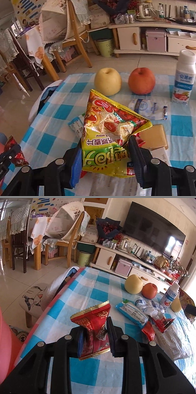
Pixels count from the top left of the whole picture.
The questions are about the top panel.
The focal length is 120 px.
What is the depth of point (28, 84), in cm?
143.8
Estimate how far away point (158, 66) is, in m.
1.15
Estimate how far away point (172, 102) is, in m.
0.29
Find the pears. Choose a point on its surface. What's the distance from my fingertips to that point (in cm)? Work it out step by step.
Where the fingertips would meet: at (110, 141), depth ≈ 12.9 cm
Pears: at (108, 81), depth ≈ 30.8 cm
Forward = object depth - fingertip depth = 30.8 - 12.9 = 17.9 cm
Right of the fingertips ≈ -0.4 cm
Down from the fingertips ≈ -10.9 cm
Total distance = sqrt(forward^2 + right^2 + down^2) = sqrt(17.9^2 + (-0.4)^2 + (-10.9)^2) = 21.0 cm
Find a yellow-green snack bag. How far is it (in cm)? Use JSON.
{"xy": [110, 130], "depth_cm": 10.9}
